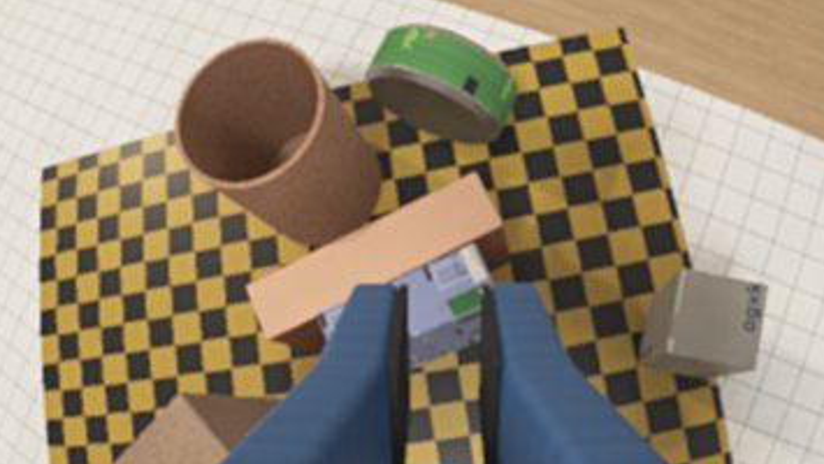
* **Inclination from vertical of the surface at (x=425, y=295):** 90 deg
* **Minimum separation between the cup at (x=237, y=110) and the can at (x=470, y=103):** 19 mm
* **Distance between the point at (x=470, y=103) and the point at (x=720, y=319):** 166 mm
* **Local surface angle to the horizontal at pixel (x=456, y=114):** 90 deg
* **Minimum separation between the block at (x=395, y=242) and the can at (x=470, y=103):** 38 mm
